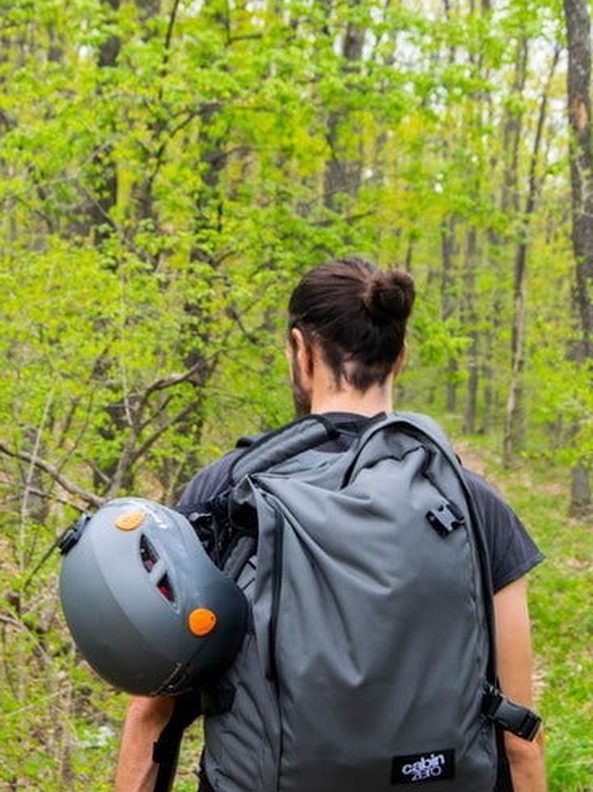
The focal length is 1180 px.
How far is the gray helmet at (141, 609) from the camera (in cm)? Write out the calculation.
Opposite edges: (152, 501), (152, 697)
Physical size ≈ 30.6 cm
Size in the image = 697 - 501 = 196 px
Depth = focal length * physical size / size in the image = 1180 * 30.6 / 196 = 184.2 cm
